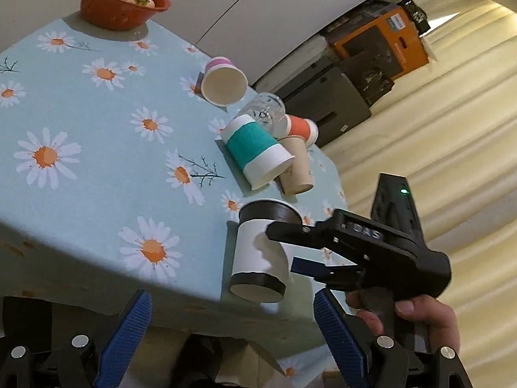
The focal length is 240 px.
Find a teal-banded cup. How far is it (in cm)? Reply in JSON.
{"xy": [262, 157], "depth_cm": 29.7}
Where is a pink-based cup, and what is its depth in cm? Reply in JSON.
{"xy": [225, 83], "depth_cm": 33.9}
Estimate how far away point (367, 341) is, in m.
0.073
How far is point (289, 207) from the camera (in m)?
0.245
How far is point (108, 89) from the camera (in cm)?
22.9
